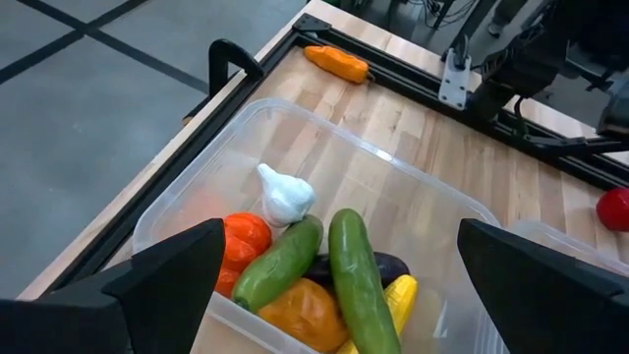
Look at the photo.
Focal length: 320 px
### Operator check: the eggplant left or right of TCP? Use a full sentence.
The side of the gripper that the eggplant is on is the right.

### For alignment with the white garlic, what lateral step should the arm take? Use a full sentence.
Relative to the jaws, the side-to-side position of the white garlic is 37 millimeters to the left.

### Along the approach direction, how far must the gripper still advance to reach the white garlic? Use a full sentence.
Looking down the gripper's axis, the fingertips are behind the white garlic by 190 millimeters.

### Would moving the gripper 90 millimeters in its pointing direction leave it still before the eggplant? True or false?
true

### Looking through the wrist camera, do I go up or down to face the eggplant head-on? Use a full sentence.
Pointing the TCP at the eggplant means moving it in the image down.

